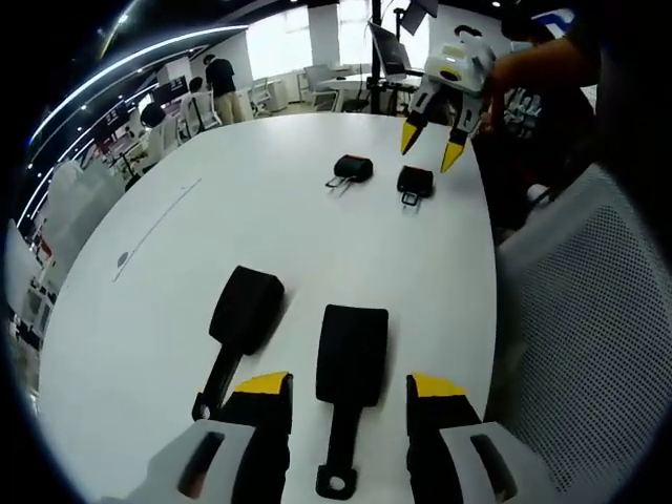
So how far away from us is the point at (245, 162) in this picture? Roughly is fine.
~16 inches

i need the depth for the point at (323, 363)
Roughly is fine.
~6 inches

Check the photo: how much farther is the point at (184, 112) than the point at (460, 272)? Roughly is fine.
~55 inches

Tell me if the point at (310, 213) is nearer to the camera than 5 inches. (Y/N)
N

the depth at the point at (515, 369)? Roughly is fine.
~6 inches

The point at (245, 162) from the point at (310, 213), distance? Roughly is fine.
~11 inches

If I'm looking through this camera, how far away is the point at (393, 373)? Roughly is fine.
~6 inches

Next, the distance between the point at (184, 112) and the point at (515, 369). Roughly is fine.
~125 inches

